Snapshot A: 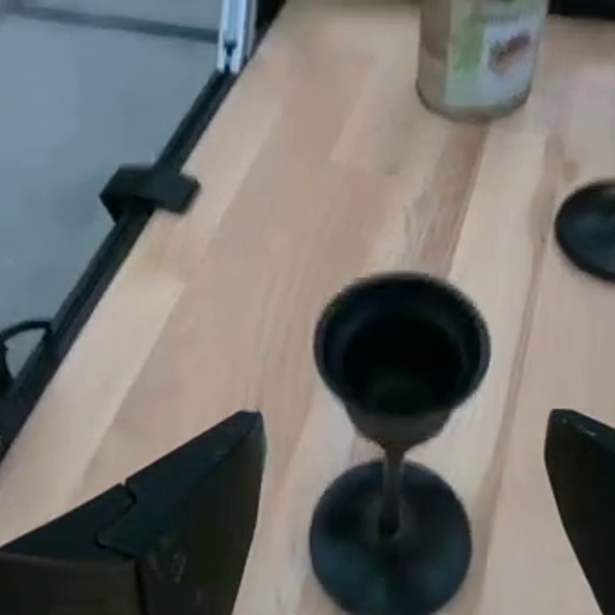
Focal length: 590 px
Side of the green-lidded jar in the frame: right.
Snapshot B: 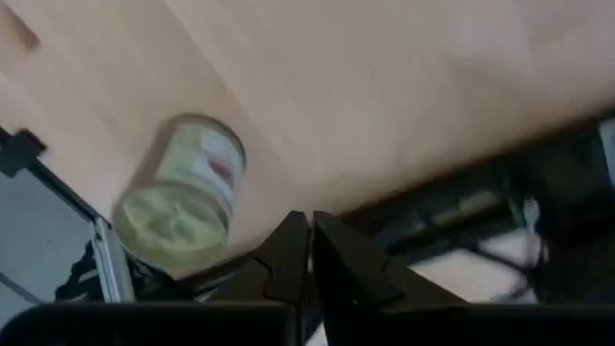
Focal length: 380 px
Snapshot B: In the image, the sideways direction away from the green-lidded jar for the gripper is right.
